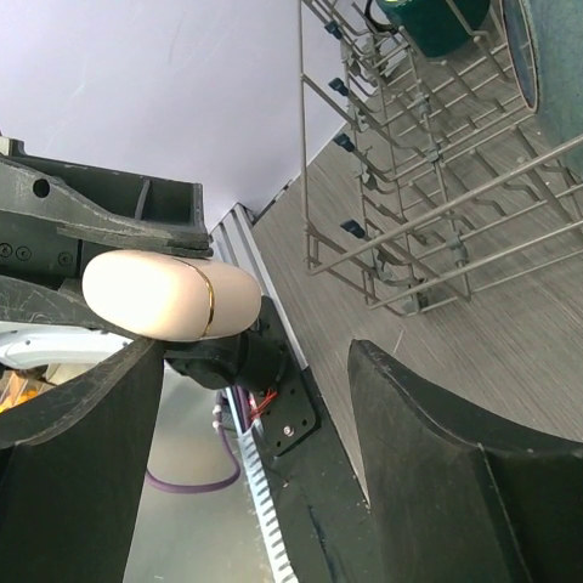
Side to side, the width of the cream earbud is about 2 centimetres.
The cream earbud appears at a camera distance of 13 centimetres.
The length of the cream earbud is about 5 centimetres.
